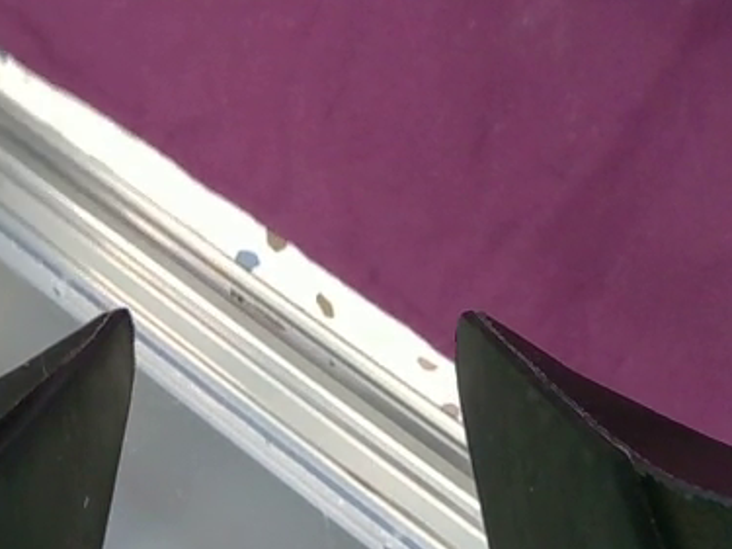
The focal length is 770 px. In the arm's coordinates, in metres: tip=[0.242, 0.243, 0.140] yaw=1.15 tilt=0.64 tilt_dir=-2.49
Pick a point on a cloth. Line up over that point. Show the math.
Cloth: pixel (539, 38)
Spot straight below the gripper: (521, 103)
Gap right in the image ~ 0.003 m
Gap up in the image ~ 0.021 m
Image right, in the arm's axes = (cos(yaw), sin(yaw)) = (cos(1.15), sin(1.15)) = (0.408, 0.913)
Image up, in the arm's axes = (-sin(yaw), cos(yaw)) = (-0.913, 0.408)
Move = gap right * image right + gap up * image up = 0.003 * (0.408, 0.913) + 0.021 * (-0.913, 0.408) = (-0.018, 0.011) m
Goal = tip + move = (0.242, 0.243) + (-0.018, 0.011) = (0.224, 0.254) m
Length of the move = sqrt((-0.018)**2 + 0.011**2) = 0.021 m
Lined up before moving (within 0.02 m)? 0.021 >= 0.02, so no
